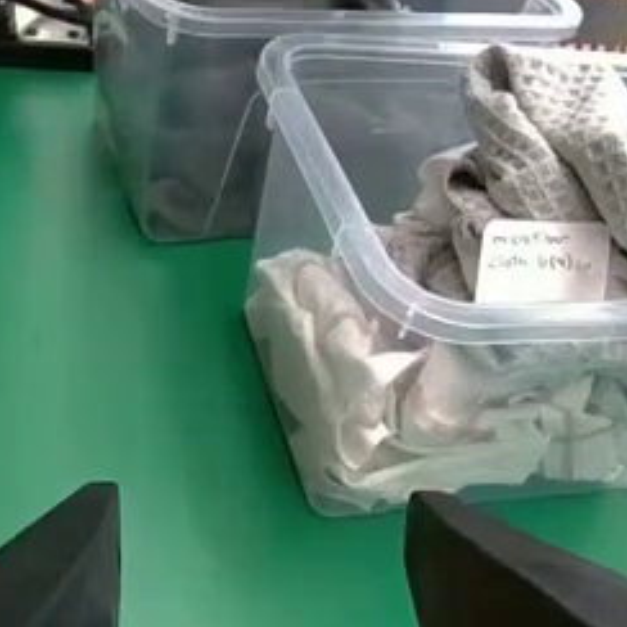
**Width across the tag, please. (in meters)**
0.026

